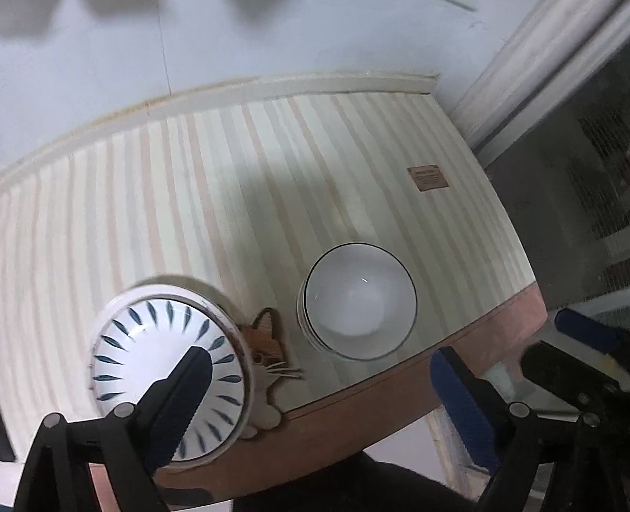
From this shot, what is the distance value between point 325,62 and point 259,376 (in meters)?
0.478

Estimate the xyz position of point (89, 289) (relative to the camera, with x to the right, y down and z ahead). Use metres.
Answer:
(-0.303, 0.041, 0.308)

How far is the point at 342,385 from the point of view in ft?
1.081

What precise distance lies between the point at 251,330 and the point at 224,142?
10.86 inches

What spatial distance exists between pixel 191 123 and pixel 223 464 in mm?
486

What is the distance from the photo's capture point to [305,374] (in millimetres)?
327

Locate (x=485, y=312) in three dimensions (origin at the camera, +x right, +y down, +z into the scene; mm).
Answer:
(263, 85, 395)

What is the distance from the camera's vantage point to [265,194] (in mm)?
391

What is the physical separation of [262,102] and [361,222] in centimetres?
26.6

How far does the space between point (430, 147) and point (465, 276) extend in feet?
0.785

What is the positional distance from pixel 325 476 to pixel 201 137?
510mm

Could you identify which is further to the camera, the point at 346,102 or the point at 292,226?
the point at 346,102

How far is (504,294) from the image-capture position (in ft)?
1.351

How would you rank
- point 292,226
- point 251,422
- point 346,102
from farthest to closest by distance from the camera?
point 346,102 → point 292,226 → point 251,422

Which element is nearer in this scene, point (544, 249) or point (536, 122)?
point (536, 122)

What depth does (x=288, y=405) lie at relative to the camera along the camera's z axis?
0.311 meters

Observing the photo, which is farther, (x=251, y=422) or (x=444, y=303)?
(x=444, y=303)

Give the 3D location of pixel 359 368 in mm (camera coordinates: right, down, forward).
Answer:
(54, 137, 339)

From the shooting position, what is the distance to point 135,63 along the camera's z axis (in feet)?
0.938

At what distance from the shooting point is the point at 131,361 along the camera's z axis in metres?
0.284

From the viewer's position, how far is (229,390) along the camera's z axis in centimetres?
28.5

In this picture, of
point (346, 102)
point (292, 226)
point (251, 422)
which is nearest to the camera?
point (251, 422)

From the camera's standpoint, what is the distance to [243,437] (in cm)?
28.7
